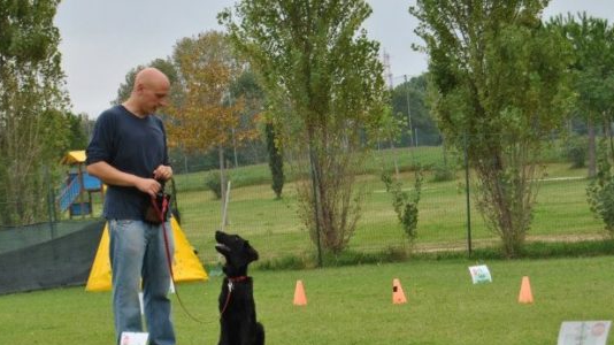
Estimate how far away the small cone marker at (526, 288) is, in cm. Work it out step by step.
Opposite edges: (525, 276), (525, 303)
Real size across the line of sight: about 29.0 cm
Apparent size = 303 - 276 = 27 px
Focal length: about 1070 px
Distance from the camera = focal length * real size / apparent size = 1070 * 29.0 / 27 = 1149.3 cm
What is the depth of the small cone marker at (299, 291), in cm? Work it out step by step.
Opposite edges: (299, 279), (299, 306)
Real size across the line of sight: about 31.4 cm
Apparent size = 306 - 279 = 27 px
Distance from the camera = focal length * real size / apparent size = 1070 * 31.4 / 27 = 1244.4 cm
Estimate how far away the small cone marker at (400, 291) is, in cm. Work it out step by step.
Opposite edges: (397, 278), (397, 304)
Real size across the line of sight: about 28.9 cm
Apparent size = 304 - 278 = 26 px
Distance from the camera = focal length * real size / apparent size = 1070 * 28.9 / 26 = 1189.3 cm
